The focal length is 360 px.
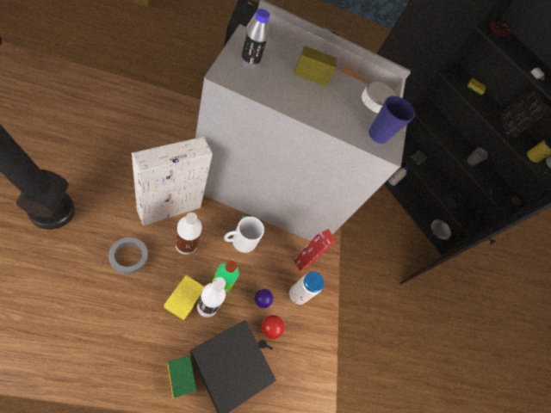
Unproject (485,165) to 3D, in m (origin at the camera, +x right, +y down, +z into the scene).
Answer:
(1.263, -0.246, 2.191)

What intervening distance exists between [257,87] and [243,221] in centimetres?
43.8

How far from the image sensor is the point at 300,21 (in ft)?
3.448

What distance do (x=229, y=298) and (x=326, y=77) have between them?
2.230ft

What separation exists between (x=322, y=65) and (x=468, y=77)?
5.283 feet

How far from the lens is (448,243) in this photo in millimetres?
2566

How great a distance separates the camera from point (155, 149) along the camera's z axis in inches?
35.81

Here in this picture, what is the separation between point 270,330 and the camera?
1023 millimetres

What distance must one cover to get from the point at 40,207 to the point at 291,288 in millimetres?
731

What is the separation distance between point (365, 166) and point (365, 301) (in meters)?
1.482

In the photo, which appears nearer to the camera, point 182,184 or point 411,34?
point 182,184

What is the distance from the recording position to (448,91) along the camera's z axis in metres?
2.239

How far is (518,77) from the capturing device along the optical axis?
1909mm

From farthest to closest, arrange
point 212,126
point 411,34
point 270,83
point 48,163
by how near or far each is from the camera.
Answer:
point 411,34, point 48,163, point 212,126, point 270,83

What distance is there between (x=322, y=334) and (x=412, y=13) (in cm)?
144.5

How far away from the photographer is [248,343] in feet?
3.260

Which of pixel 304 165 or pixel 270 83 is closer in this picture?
pixel 270 83

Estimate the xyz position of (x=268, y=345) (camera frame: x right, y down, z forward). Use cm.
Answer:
(-2.1, 40.3, 105.5)

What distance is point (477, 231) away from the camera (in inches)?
90.71

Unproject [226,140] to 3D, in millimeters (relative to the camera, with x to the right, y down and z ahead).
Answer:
(-130, -176, 971)

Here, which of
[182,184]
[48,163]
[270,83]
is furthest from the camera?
[48,163]

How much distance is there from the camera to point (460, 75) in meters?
2.063
